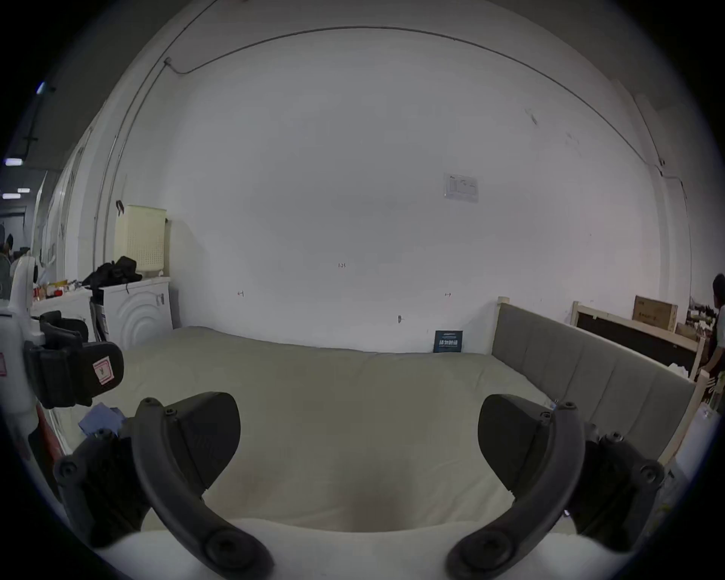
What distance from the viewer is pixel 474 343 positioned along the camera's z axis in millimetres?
1194

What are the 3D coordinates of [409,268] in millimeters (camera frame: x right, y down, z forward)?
(258, -122, 1157)

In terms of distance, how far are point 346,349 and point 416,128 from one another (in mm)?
1392

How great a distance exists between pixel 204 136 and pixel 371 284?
169.9 cm

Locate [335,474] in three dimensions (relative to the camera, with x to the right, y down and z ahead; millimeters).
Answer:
(-64, 426, 375)

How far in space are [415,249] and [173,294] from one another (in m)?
1.750

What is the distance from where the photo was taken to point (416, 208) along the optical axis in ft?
3.659

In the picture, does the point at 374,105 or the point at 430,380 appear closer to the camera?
the point at 430,380

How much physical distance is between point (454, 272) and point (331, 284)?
70.0 cm

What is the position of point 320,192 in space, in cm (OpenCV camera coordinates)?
(-23.5, -55.0, 111.5)

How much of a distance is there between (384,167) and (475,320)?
3.429ft

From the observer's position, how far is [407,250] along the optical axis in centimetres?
114.5

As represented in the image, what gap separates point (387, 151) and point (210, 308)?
151.1 centimetres

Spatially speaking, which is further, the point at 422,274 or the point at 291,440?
the point at 422,274

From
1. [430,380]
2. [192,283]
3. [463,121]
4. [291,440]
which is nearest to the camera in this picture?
[291,440]

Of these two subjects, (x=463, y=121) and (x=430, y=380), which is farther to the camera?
(x=463, y=121)

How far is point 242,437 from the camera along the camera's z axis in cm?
43.5

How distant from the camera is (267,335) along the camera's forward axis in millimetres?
1222

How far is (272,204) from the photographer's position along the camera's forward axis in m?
1.127

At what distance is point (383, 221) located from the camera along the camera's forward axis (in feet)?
3.706

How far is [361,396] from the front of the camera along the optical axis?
0.719m

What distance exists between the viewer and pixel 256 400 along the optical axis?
2.009 feet

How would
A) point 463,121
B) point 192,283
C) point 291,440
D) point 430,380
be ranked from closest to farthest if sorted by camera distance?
point 291,440 → point 430,380 → point 463,121 → point 192,283
